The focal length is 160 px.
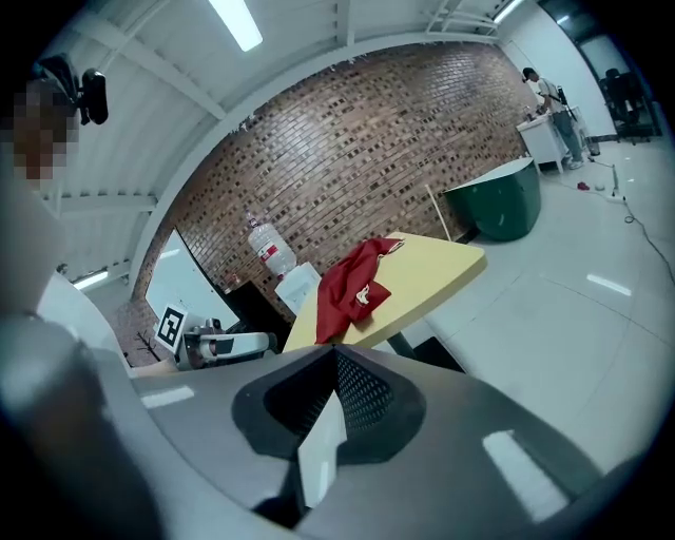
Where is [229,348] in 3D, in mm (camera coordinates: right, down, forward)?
(-146, 114, 182)

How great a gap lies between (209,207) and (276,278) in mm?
1107

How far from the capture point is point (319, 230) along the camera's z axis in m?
1.49

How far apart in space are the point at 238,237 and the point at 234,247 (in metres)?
0.12

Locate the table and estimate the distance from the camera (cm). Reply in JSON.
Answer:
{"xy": [432, 270], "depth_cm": 34.9}

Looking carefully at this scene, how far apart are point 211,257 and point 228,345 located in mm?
1905

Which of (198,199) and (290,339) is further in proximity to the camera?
(198,199)

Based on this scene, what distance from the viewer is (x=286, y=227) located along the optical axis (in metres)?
1.49

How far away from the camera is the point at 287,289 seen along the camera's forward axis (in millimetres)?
1237

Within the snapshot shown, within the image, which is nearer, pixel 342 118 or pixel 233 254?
pixel 342 118

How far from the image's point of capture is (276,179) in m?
1.36

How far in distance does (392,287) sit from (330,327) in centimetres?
19.0

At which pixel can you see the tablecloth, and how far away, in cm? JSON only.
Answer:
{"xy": [349, 290], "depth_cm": 48.8}

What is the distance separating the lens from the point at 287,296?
1.25 meters

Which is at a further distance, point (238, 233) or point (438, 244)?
point (238, 233)

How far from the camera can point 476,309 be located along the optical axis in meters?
0.85

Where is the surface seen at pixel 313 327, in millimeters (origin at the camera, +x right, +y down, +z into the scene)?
(-70, 196, 492)

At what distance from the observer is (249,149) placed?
4.170ft

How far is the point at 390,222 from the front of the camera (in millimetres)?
1465
